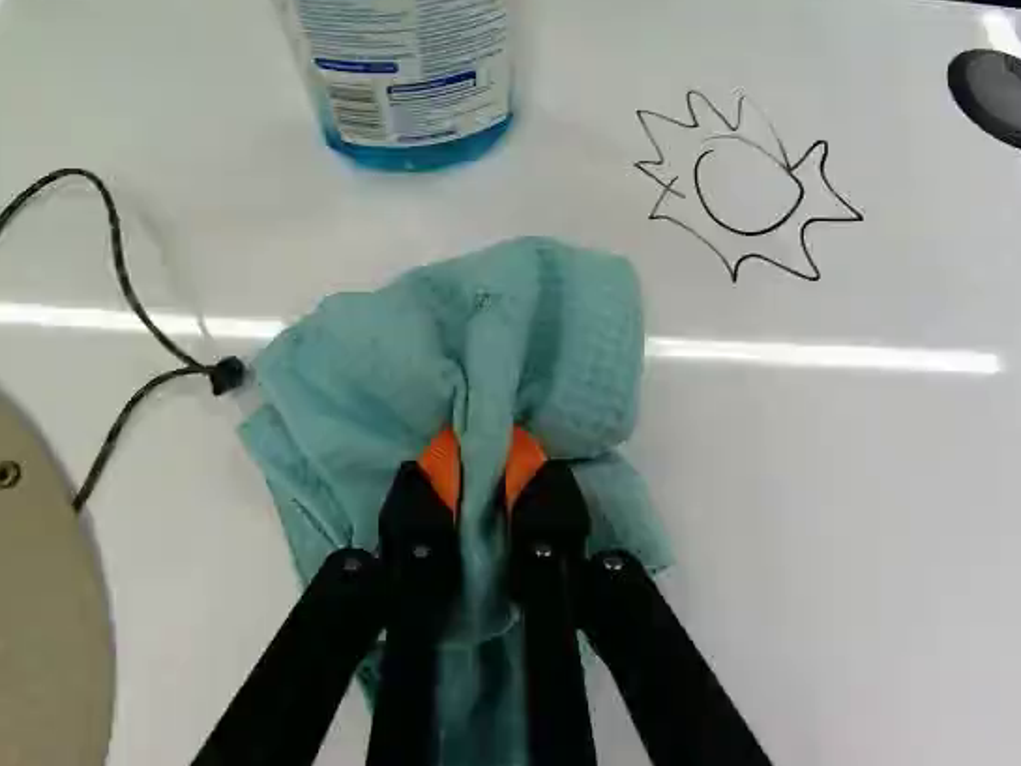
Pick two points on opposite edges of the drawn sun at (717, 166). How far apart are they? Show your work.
Physical size ≈ 12.1 cm
Edges: (642, 111), (807, 232)
Size in pixels = √((807 − 642)² + (232 − 111)²) = 205 px
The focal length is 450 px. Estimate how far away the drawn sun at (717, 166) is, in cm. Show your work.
Depth = focal length × physical size ÷ size in pixels = 450 × 12.1 ÷ 205 = 26.6 cm
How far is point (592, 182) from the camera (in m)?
0.260
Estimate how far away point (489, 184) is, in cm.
26.0
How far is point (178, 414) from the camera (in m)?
0.218
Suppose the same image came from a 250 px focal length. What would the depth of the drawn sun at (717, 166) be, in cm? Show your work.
Depth = focal length × physical size ÷ size in pixels = 250 × 12.1 ÷ 205 = 14.8 cm
